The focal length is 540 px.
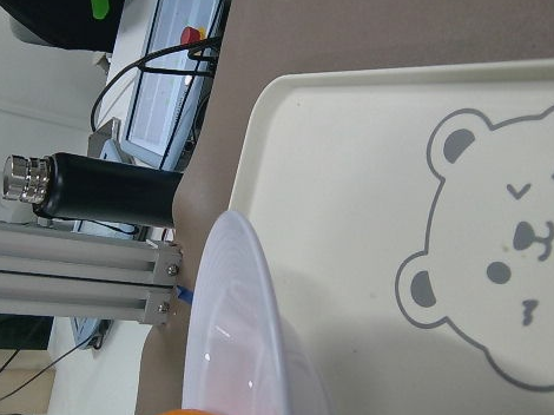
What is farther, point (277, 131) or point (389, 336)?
point (277, 131)

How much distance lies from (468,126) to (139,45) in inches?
30.94

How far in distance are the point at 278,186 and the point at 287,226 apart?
0.031 metres

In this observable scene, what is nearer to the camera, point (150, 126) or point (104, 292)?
point (104, 292)

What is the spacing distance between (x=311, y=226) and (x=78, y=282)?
0.630 ft

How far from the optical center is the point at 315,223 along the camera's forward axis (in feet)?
1.082

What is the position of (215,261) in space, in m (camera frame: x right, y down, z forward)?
(-0.030, 0.026, 0.267)

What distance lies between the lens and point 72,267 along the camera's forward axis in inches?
15.83

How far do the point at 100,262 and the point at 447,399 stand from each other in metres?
0.276

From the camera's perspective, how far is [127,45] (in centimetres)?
97.9

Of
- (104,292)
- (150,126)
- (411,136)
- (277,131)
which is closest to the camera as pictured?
(411,136)

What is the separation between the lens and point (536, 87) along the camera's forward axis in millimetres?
230

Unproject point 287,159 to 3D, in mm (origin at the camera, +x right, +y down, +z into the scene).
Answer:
(6, -32, 361)

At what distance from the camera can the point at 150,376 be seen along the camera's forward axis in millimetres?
472

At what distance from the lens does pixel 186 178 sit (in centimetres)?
46.8

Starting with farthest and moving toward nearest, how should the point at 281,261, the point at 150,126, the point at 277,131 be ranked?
the point at 150,126 > the point at 277,131 > the point at 281,261

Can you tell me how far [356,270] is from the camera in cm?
29.6

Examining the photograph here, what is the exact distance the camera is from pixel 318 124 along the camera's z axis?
34.1 cm

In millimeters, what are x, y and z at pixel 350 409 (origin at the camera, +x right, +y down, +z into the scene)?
(37, 103, 284)

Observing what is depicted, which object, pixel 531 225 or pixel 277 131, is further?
pixel 277 131

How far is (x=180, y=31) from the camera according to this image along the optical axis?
0.734 meters

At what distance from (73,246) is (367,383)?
241mm

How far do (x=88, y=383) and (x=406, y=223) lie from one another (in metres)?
0.751
